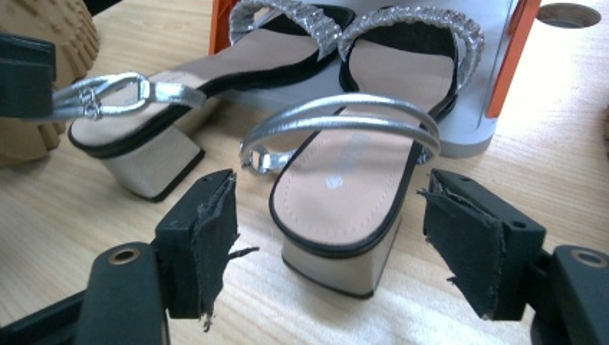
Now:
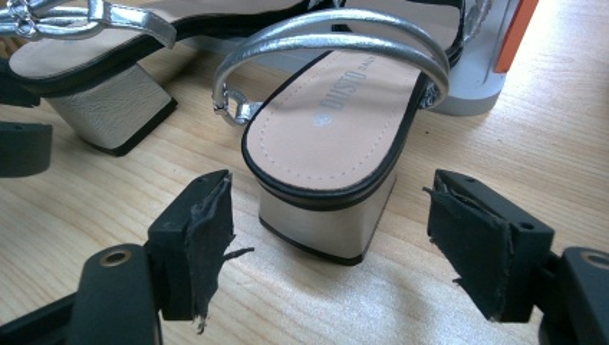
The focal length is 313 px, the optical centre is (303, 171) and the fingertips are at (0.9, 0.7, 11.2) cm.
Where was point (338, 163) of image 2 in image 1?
[349, 220]
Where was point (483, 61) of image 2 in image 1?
[476, 105]
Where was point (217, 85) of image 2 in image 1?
[245, 150]
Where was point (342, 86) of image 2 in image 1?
[350, 149]
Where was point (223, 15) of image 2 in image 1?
[243, 73]
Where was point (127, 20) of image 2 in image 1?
[168, 95]
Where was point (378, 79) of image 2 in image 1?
[380, 140]
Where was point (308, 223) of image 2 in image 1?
[326, 267]
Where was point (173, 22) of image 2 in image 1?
[201, 85]
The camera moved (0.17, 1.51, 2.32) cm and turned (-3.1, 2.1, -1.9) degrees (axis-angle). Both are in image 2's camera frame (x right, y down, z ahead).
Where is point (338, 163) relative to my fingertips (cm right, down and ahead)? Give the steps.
Same point in image 1: (349, 220)
Lens distortion: small
Without the rotation = (349, 220) rotated by (3.1, -2.1, 1.9) degrees = (336, 204)
Shift in y = 204 - 163 = 41 px
Pixels from centre = 204 - 171 = 33 px
Depth = (focal length × move down - pixels from centre × move ahead) / shift = (313 × 1.51 - 33 × 2.32) / 41 = (472.63 - 76.56) / 41 = 396.07 / 41 = 9.7 cm
Right of the camera = (x - centre x) × depth / focal length = (338 - 303) × 9.7 / 313 = 1.1 cm
Down from the camera = (y - centre y) × depth / focal length = (163 - 171) × 9.7 / 313 = -0.2 cm
From the fingertips = (right, down, depth) - fingertips = (1.1, -0.2, 9.7) - (0.9, 0.7, 11.2) = (0.2, -0.9, -1.5) cm
Between the fingers? maybe
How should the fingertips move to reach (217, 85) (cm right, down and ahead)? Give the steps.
Same point in image 1: (245, 150)
Lens distortion: small
Without the rotation = (245, 150) rotated by (3.1, -2.1, 1.9) degrees = (234, 131)
Shift in y = 131 - 85 = 46 px
Pixels from centre = 131 - 171 = -40 px
Depth = (focal length × move down - pixels from centre × move ahead) / shift = (313 × 1.51 - (-40) × 2.32) / 46 = (472.63 - (-92.8)) / 46 = 565.43 / 46 = 12.3 cm
Right of the camera = (x - centre x) × depth / focal length = (217 - 303) × 12.3 / 313 = -3.4 cm
Down from the camera = (y - centre y) × depth / focal length = (85 - 171) × 12.3 / 313 = -3.4 cm
From the fingertips = (right, down, depth) - fingertips = (-3.4, -3.4, 12.3) - (0.9, 0.7, 11.2) = (-4.3, -4.1, 1.1) cm
Between the fingers? no
